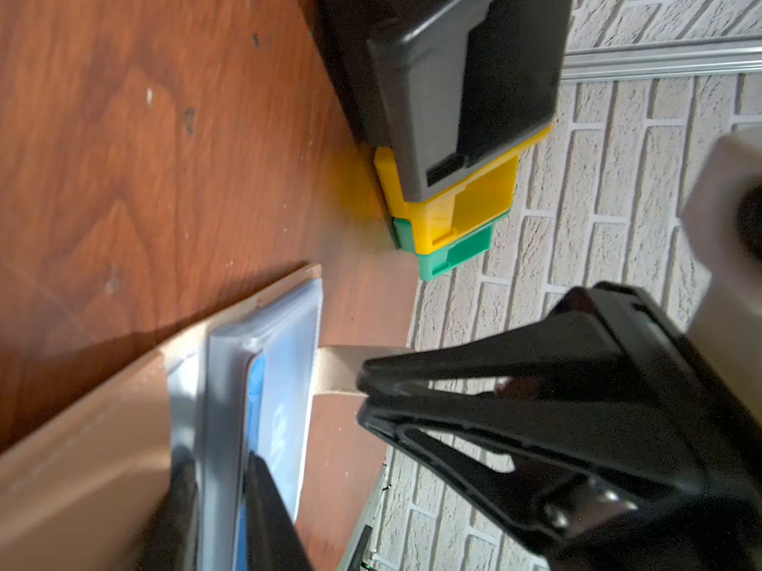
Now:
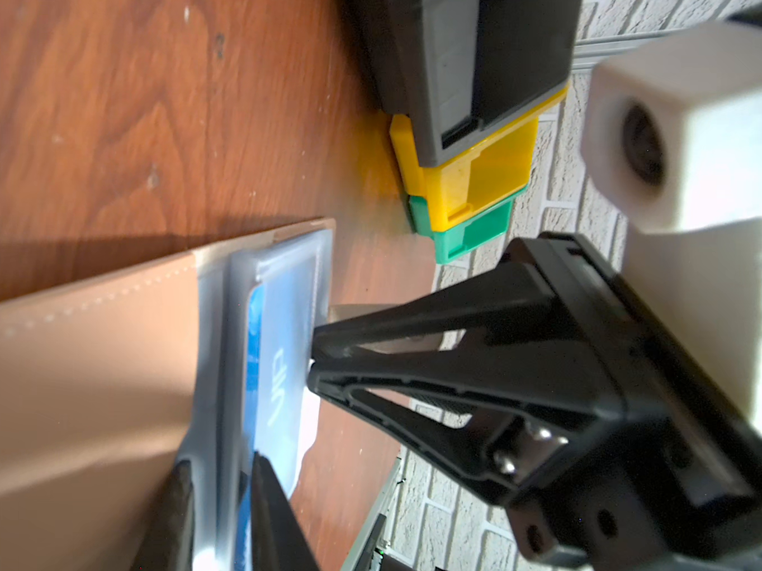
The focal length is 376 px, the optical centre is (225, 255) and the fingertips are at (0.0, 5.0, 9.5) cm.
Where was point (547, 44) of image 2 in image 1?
[532, 82]
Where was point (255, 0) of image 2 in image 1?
[230, 63]
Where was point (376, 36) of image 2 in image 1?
[360, 76]
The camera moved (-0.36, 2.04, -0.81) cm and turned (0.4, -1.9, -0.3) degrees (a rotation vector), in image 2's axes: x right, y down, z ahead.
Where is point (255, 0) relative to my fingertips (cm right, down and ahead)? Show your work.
Match in image 1: (230, 63)
Lens distortion: small
With the camera's turn undone = (230, 63) rotated by (-0.4, 1.9, 0.3) degrees = (243, 66)
Shift in y = 66 − 0 = 66 px
Pixels from centre = 66 − 255 = -189 px
Depth = (focal length × move down − pixels from centre × move ahead) ÷ shift = (376 × 2.04 − (-189) × (-0.81)) ÷ 66 = (767.04 − 153.09) ÷ 66 = 613.95 ÷ 66 = 9.3 cm
Right of the camera ≈ 0.7 cm
Down from the camera ≈ -5.9 cm
From the fingertips = (right, down, depth) − fingertips = (0.7, -5.9, 9.3) − (0.0, 5.0, 9.5) = (0.7, -10.9, -0.2) cm
Would the fingertips close on that exact spot? no
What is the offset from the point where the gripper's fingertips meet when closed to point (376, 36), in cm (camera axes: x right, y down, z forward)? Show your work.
Match in image 1: (360, 76)
Lens distortion: small
With the camera's turn undone = (360, 76) rotated by (-0.4, 1.9, 0.3) degrees = (375, 78)
Shift in y = 78 − 36 = 42 px
Pixels from centre = 78 − 255 = -177 px
Depth = (focal length × move down − pixels from centre × move ahead) ÷ shift = (376 × 2.04 − (-177) × (-0.81)) ÷ 42 = (767.04 − 143.37) ÷ 42 = 623.67 ÷ 42 = 14.8 cm
Right of the camera ≈ 6.0 cm
Down from the camera ≈ -8.1 cm
From the fingertips = (right, down, depth) − fingertips = (6.0, -8.1, 14.8) − (0.0, 5.0, 9.5) = (6.0, -13.1, 5.3) cm
Would the fingertips close on that exact spot? no
